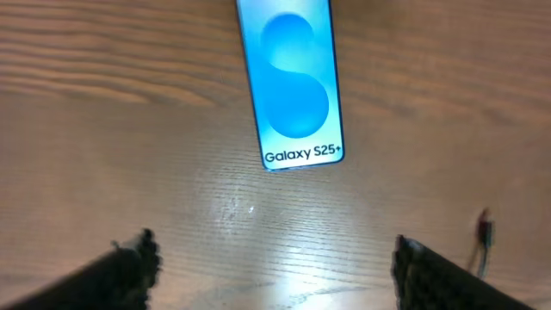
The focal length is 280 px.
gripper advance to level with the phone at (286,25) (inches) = 7.0
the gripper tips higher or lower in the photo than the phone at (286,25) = lower
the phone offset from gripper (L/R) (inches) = right 0.3
